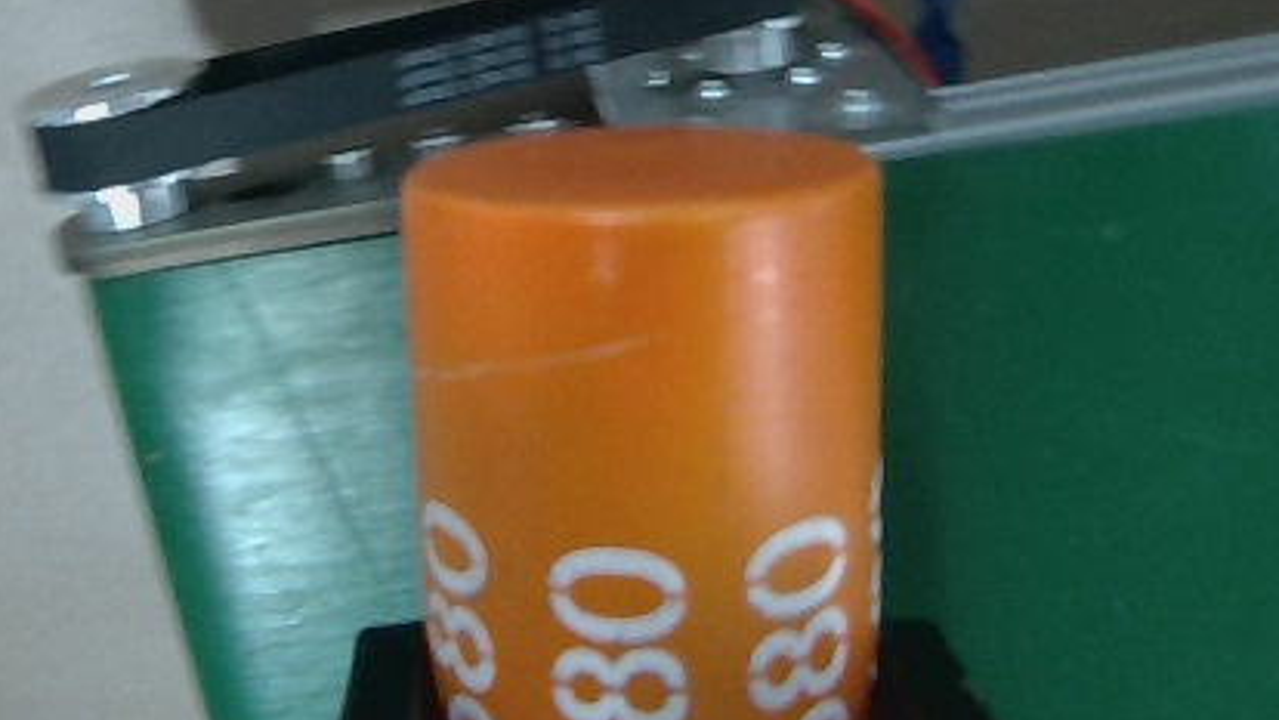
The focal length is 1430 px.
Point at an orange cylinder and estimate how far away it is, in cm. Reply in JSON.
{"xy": [634, 465], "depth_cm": 12.3}
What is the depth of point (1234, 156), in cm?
21.2
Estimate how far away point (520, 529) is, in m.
0.128
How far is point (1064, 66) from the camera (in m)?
0.282
